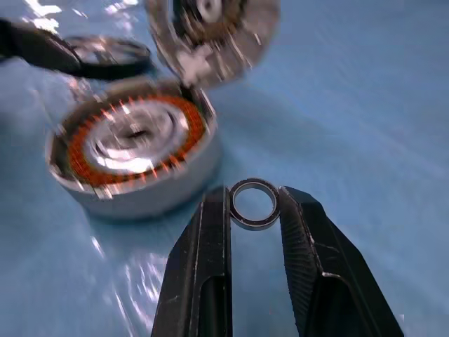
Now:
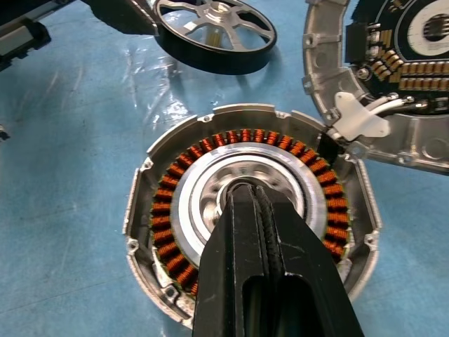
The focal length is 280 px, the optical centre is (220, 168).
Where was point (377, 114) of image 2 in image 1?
[200, 58]
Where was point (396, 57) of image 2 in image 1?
[199, 26]
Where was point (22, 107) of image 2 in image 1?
out of view
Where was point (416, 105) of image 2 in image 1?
[214, 44]
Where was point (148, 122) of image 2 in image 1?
hidden
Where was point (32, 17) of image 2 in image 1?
out of view
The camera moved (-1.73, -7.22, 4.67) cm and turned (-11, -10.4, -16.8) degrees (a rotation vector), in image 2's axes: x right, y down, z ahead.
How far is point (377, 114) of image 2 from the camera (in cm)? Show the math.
Same point in image 1: (200, 58)
Lens distortion: small
Corrected for the turn = (200, 58) rotated by (11, 10.4, 16.8) degrees = (296, -5)
Parallax in y = -5 - 114 = -119 px
Pixels from centre = -5 - 168 = -173 px
Depth = (focal length × move down - pixels from centre × move ahead) / parallax = (280 × (-7.22) - (-173) × 4.67) / (-119) = (-2021.6 - (-807.91)) / (-119) = -1213.69 / (-119) = 10.2 cm
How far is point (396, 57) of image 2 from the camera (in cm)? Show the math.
Same point in image 1: (199, 26)
Lens distortion: small
Corrected for the turn = (199, 26) rotated by (11, 10.4, 16.8) degrees = (307, -45)
Parallax in y = -45 - 57 = -102 px
Pixels from centre = -45 - 168 = -213 px
Depth = (focal length × move down - pixels from centre × move ahead) / parallax = (280 × (-7.22) - (-213) × 4.67) / (-102) = (-2021.6 - (-994.71)) / (-102) = -1026.89 / (-102) = 10.1 cm
